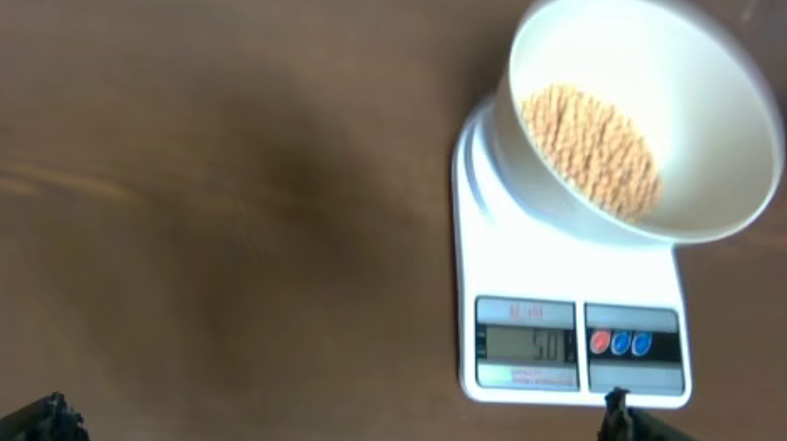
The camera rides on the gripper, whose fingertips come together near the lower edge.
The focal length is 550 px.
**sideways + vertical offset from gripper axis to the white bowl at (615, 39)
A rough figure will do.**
right by 18 centimetres; up by 4 centimetres

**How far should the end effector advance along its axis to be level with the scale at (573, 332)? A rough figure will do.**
21 centimetres

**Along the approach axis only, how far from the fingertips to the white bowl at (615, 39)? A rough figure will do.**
31 centimetres

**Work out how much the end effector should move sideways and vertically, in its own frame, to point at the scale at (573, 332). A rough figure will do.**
right by 14 centimetres; down by 13 centimetres

